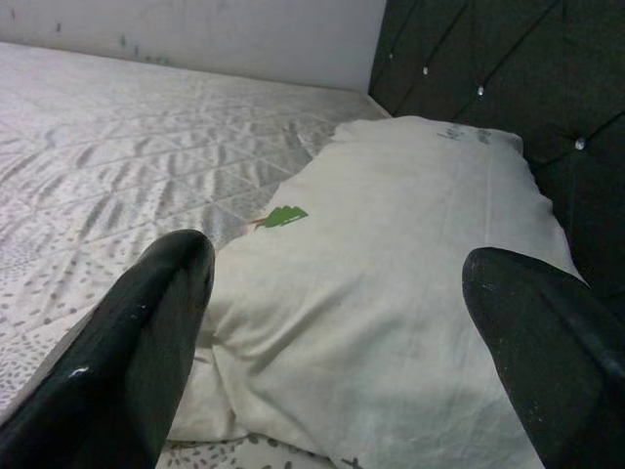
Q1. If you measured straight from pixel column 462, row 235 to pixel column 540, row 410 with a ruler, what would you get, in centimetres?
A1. 24.3 cm

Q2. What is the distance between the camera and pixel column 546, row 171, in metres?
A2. 0.626 m

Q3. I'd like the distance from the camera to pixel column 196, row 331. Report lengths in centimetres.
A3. 9.5 cm

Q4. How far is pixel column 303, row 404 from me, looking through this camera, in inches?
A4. 10.5 in

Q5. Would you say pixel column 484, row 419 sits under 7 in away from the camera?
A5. nope

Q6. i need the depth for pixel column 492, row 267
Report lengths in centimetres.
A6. 9.0 cm

